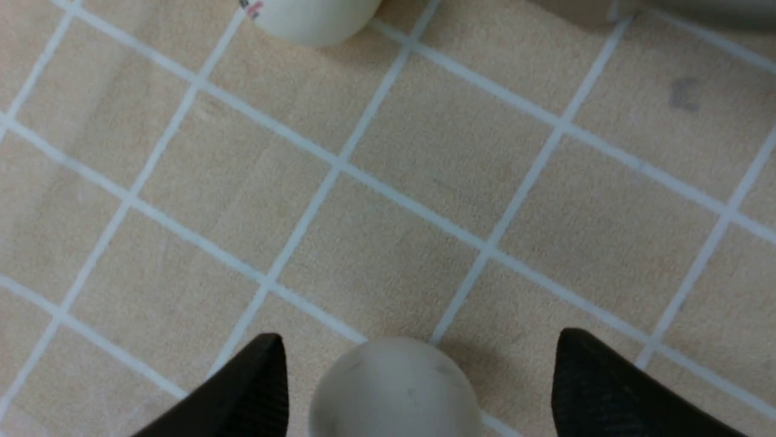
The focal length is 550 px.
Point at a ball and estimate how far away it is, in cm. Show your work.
Location: (394, 390)
Edges: (317, 387), (471, 387)
Size in pixels = 471 - 317 = 154 px
Physical size ≈ 3.5 cm
Depth = focal length * physical size / size in pixels = 550 * 3.5 / 154 = 12.5 cm
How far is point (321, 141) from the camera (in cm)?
15.6
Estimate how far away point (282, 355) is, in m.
0.115
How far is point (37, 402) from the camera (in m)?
0.160
